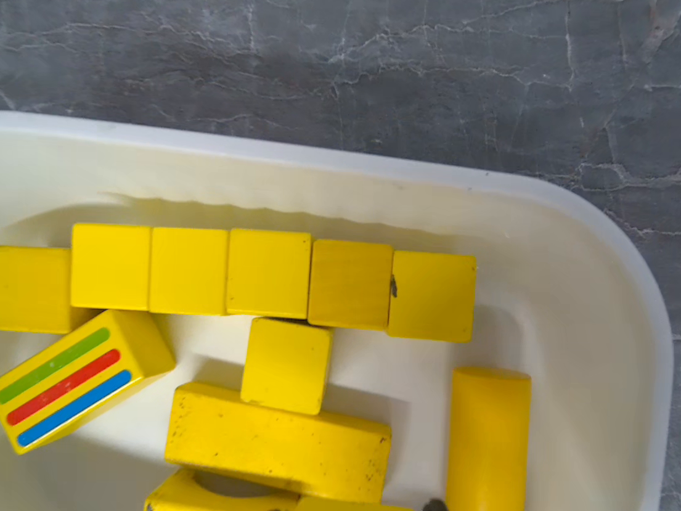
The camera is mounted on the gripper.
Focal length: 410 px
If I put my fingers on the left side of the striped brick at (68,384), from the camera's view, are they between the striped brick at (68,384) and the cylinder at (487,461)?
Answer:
no
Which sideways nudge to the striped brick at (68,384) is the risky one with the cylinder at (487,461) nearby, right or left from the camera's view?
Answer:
right
